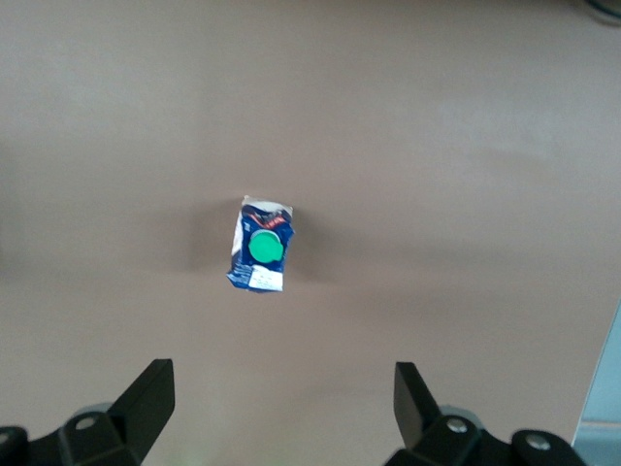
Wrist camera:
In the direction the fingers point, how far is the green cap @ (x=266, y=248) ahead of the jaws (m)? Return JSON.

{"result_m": 0.233}

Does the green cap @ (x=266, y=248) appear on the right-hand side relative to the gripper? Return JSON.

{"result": false}

